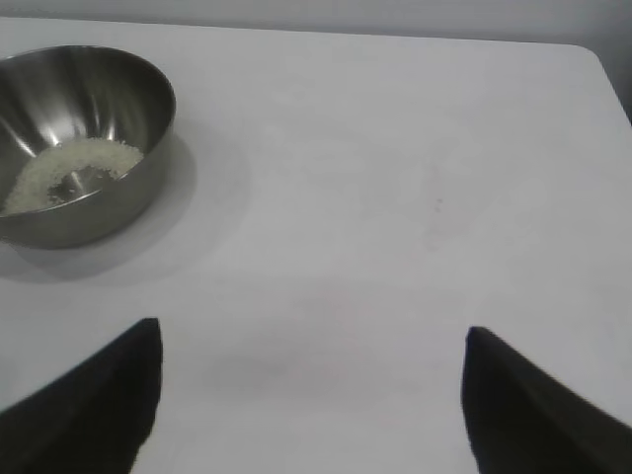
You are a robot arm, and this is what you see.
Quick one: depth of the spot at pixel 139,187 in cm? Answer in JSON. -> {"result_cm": 37.1}
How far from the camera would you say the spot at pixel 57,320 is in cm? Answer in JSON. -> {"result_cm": 37.1}
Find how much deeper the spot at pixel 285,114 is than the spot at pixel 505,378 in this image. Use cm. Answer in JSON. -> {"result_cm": 43.6}
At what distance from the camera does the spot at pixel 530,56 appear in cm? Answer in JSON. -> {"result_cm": 60.5}
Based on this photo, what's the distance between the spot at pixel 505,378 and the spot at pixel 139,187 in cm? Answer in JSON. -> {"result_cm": 32.4}
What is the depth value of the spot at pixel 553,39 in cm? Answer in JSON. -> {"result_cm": 65.3}
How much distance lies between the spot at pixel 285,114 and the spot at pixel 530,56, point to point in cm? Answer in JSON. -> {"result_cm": 30.5}
